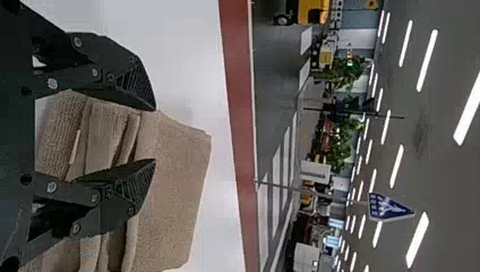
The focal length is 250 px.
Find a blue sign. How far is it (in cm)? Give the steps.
Position in the image: (387, 211)
Edge pixels: (369, 207), (406, 207)
Span in pixels = 406 - 369 = 37 px
Physical span ~ 45.6 cm
Distance = focal length * physical span / span in pixels = 250 * 45.6 / 37 = 308.1 cm
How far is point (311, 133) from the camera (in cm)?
1076.2
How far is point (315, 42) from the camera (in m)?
8.905
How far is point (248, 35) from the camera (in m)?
2.813
